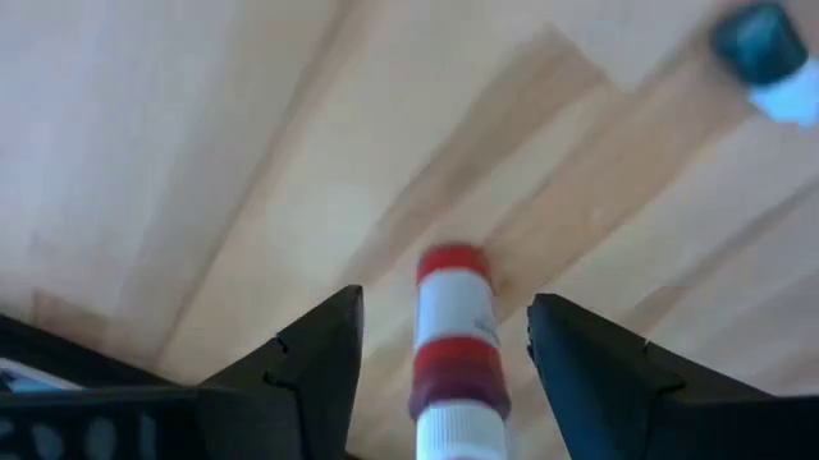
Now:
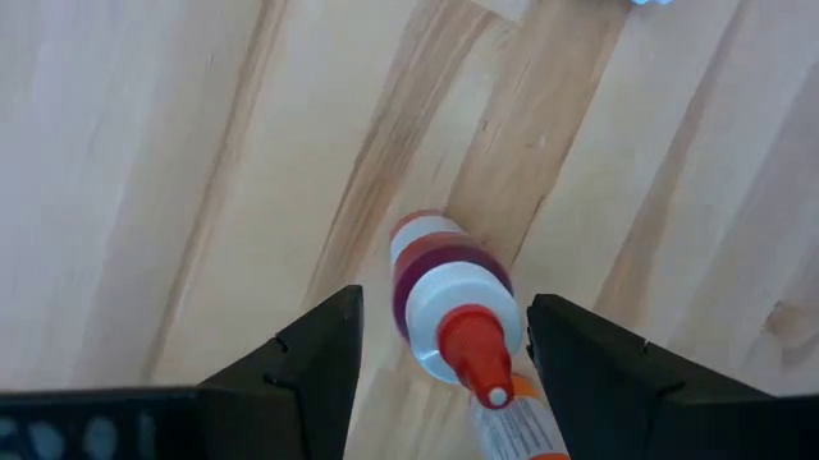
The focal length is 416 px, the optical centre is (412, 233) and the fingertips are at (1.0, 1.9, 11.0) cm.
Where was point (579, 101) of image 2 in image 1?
[657, 183]
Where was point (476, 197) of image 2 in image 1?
[514, 243]
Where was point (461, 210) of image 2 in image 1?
[496, 250]
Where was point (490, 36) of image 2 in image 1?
[593, 99]
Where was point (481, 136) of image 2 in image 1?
[540, 192]
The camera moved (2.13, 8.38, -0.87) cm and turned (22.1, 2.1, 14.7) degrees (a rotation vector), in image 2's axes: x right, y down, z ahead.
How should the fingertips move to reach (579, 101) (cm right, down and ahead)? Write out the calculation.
In image 1: (657, 183)
Lens distortion: small
With the camera's turn undone = (657, 183) rotated by (-22.1, -2.1, -14.7) degrees = (637, 285)
Parallax in y = 285 - 101 = 184 px
Pixels from centre = 285 - 233 = 52 px
Depth = (focal length · move down - pixels from centre · move ahead) / parallax = (416 · 8.38 - 52 · (-0.87)) / 184 = (3486.08 - (-45.24)) / 184 = 3531.32 / 184 = 19.2 cm
Right of the camera = (x - centre x) · depth / focal length = (579 - 412) · 19.2 / 416 = 7.7 cm
Down from the camera = (y - centre y) · depth / focal length = (101 - 233) · 19.2 / 416 = -6.1 cm
Offset = (right, down, depth) - fingertips = (7.7, -6.1, 19.2) - (1.0, 1.9, 11.0) = (6.7, -8.0, 8.2) cm
Between the fingers? no
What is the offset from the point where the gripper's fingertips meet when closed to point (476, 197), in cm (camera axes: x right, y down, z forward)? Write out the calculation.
In image 1: (514, 243)
Lens distortion: small
With the camera's turn undone = (514, 243) rotated by (-22.1, -2.1, -14.7) degrees = (526, 383)
Parallax in y = 383 - 197 = 186 px
Pixels from centre = 383 - 233 = 150 px
Depth = (focal length · move down - pixels from centre · move ahead) / parallax = (416 · 8.38 - 150 · (-0.87)) / 186 = (3486.08 - (-130.5)) / 186 = 3616.58 / 186 = 19.4 cm
Right of the camera = (x - centre x) · depth / focal length = (476 - 412) · 19.4 / 416 = 3.0 cm
Down from the camera = (y - centre y) · depth / focal length = (197 - 233) · 19.4 / 416 = -1.7 cm
Offset = (right, down, depth) - fingertips = (3.0, -1.7, 19.4) - (1.0, 1.9, 11.0) = (2.0, -3.6, 8.4) cm
Between the fingers? no
